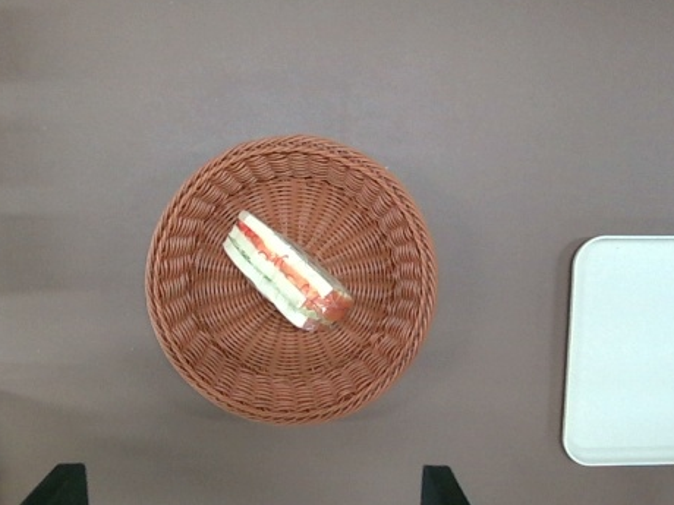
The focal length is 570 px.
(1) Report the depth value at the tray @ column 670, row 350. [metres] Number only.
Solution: 0.665
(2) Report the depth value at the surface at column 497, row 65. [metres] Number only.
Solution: 0.634
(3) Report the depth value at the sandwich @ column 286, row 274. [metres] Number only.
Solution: 0.520
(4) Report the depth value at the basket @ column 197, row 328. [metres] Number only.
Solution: 0.599
